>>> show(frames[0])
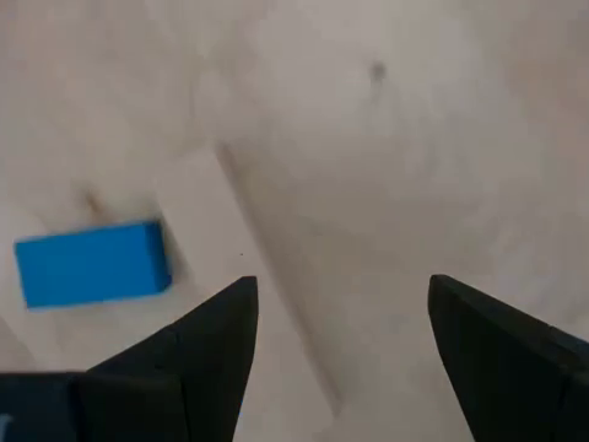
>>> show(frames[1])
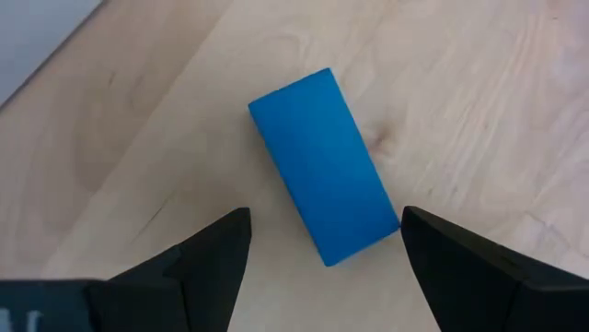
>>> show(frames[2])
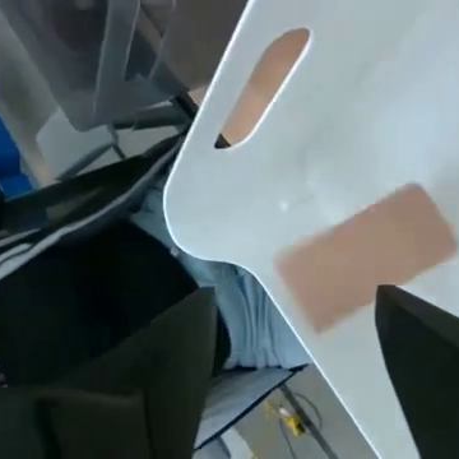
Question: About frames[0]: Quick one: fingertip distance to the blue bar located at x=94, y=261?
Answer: 10.5 cm.

